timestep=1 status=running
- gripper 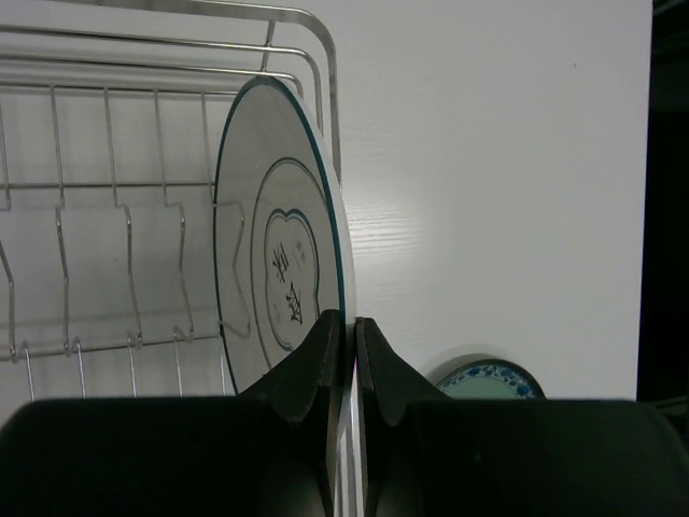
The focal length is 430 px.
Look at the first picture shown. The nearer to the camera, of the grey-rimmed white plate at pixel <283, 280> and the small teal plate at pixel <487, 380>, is the grey-rimmed white plate.
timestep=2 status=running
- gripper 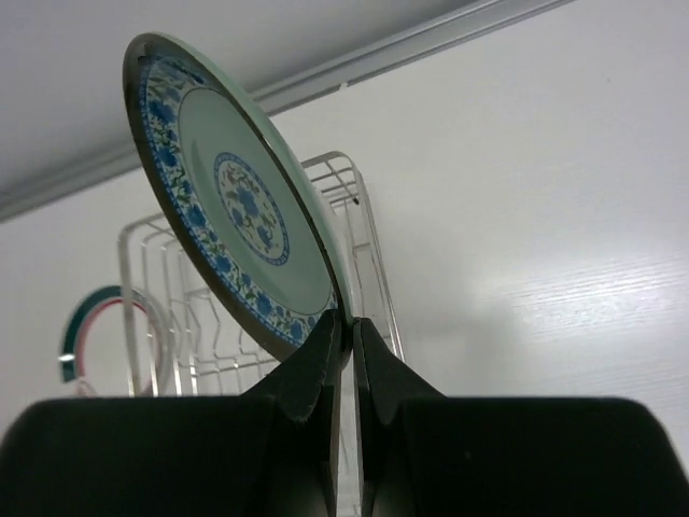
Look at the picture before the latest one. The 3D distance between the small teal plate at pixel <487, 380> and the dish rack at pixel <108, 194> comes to 0.353 m.
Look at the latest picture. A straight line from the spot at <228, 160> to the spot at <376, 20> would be 0.430 m long.
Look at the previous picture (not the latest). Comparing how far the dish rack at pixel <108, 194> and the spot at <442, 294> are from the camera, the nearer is the dish rack at pixel <108, 194>.
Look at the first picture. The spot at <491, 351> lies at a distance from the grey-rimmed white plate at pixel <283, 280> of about 0.270 m.
